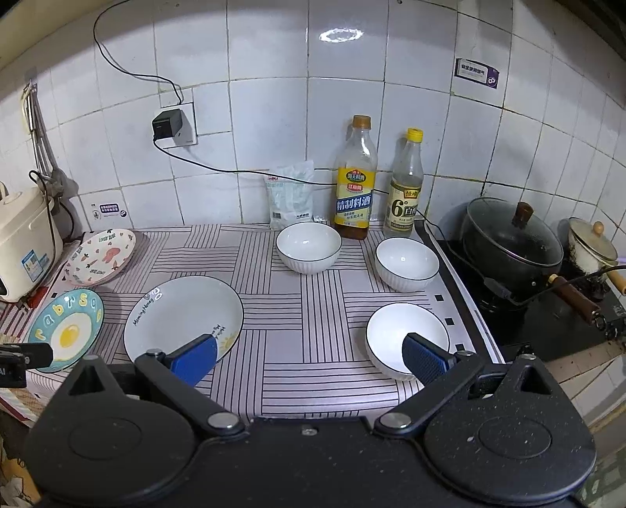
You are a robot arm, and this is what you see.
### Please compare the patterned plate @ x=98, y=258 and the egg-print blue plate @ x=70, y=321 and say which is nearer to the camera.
The egg-print blue plate

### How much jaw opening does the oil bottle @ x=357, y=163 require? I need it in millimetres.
73 millimetres

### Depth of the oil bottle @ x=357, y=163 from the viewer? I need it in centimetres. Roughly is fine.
52 centimetres

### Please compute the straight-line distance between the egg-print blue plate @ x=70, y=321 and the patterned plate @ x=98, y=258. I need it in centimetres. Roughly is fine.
20 centimetres

